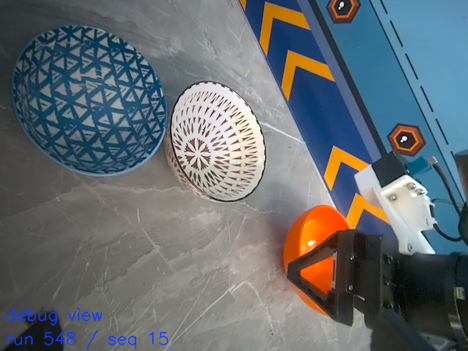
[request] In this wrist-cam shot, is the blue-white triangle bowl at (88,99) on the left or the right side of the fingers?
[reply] Left
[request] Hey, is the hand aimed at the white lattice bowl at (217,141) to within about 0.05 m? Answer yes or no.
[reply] No
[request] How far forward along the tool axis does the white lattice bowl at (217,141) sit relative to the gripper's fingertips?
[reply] 0.263 m
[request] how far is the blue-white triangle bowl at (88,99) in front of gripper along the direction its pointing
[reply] 0.220 m
